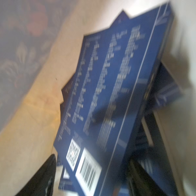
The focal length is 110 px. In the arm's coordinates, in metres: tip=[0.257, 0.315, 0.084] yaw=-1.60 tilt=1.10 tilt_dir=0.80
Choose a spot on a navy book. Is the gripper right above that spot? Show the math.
Navy book: at (104, 102)
Where the gripper would land: (96, 158)
Offset right in the picture ≈ 0.004 m
Offset up in the picture ≈ 0.047 m
Picture right, in the arm's axes = (cos(yaw), sin(yaw)) = (cos(-1.60), sin(-1.60)) = (-0.029, -1.000)
Picture up, in the arm's axes = (-sin(yaw), cos(yaw)) = (1.000, -0.029)
Move = offset right × picture right + offset up × picture up = 0.004 × (-0.029, -1.000) + 0.047 × (1.000, -0.029) = (0.047, -0.005) m
New position = tip + move = (0.257, 0.315) + (0.047, -0.005) = (0.304, 0.310) m
Distance to move = √(0.047² + (-0.005)²) = 0.047 m
Lined up (within 0.02 m)? 0.047 ≥ 0.02, so no
